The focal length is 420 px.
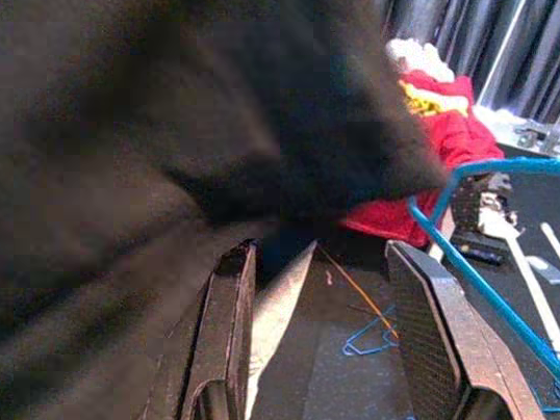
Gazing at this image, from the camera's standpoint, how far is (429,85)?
1161 millimetres

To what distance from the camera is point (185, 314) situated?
8.3cm

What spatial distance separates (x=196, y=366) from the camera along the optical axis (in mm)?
73

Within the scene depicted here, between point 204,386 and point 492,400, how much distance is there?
0.047 metres

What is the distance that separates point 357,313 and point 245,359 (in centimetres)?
96.5

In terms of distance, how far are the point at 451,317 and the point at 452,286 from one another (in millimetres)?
11

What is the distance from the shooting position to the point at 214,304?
0.274 ft

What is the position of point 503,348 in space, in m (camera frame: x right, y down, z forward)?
(0.040, 0.025, 0.074)

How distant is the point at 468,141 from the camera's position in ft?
3.334

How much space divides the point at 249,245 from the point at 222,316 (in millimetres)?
25

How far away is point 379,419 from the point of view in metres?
0.853

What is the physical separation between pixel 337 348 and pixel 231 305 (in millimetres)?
913

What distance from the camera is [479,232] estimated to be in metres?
1.221

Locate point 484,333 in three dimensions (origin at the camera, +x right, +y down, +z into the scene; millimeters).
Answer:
(38, 23, 78)

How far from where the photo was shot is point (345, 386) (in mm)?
888

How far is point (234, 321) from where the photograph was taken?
8.0 centimetres

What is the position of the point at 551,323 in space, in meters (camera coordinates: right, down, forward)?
(0.684, 0.288, 1.056)
